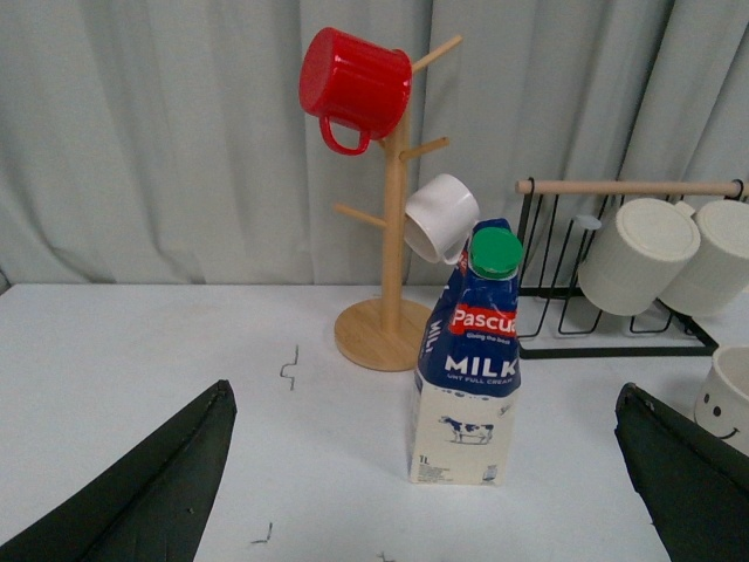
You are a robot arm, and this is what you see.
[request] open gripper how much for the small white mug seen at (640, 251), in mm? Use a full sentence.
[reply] Side to side, the width of the small white mug seen at (640, 251) is about 75 mm.
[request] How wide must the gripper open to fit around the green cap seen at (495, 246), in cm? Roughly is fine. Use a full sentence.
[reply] The green cap seen at (495, 246) is approximately 3 cm in width.
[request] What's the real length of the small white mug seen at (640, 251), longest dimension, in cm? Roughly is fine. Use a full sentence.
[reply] Physically, the small white mug seen at (640, 251) is about 13 cm in length.
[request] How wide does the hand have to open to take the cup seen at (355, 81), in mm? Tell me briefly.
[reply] Edge to edge, the cup seen at (355, 81) spans 87 mm.
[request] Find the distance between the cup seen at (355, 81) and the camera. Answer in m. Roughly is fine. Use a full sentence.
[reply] The cup seen at (355, 81) has a depth from the camera of 0.35 m.
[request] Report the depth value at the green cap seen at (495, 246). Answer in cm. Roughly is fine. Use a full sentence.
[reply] The green cap seen at (495, 246) sits 28 cm from the camera.
